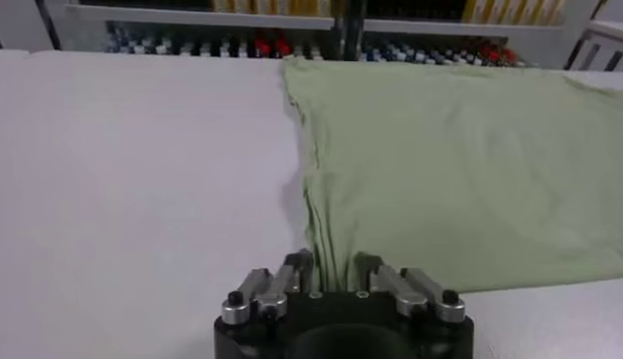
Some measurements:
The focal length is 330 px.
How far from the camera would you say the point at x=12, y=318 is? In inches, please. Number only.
7.9
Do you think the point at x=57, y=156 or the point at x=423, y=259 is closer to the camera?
point at x=423, y=259
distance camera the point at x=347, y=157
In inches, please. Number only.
13.5
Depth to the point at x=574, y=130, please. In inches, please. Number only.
16.5
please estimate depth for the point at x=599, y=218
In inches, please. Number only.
11.6
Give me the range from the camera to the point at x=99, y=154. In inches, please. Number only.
13.0
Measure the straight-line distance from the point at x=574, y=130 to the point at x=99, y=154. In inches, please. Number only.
22.3
